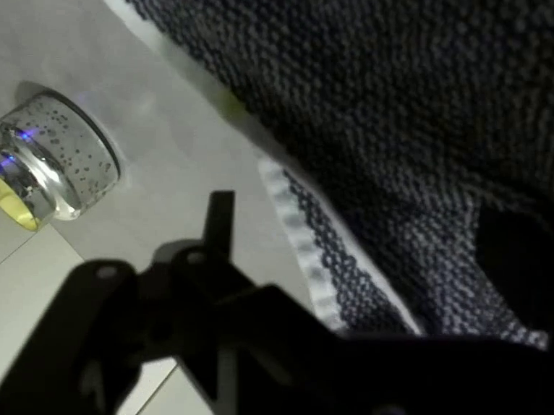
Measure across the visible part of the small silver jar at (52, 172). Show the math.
Actual size ~ 7.8 cm
Opposite edges: (4, 116), (84, 210)
Apparent size = sqrt((84 - 4)**2 + (210 - 116)**2) = 123 px
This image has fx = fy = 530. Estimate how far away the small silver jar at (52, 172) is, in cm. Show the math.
Depth = focal length * actual size / apparent size = 530 * 7.8 / 123 = 33.6 cm
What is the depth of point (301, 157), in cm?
20.5
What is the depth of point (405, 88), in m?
0.16
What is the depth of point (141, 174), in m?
0.35
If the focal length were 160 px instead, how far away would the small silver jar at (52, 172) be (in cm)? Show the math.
Depth = focal length * actual size / apparent size = 160 * 7.8 / 123 = 10.1 cm
